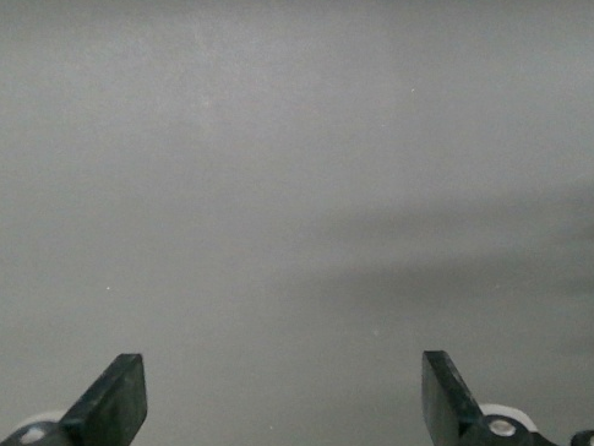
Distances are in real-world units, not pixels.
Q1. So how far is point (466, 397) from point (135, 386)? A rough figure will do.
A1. roughly 10 cm

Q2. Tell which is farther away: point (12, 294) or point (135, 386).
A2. point (12, 294)

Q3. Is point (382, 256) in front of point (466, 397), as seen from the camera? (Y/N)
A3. N

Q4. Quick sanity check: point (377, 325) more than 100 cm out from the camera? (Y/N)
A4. N

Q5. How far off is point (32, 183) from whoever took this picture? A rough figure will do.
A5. roughly 56 cm

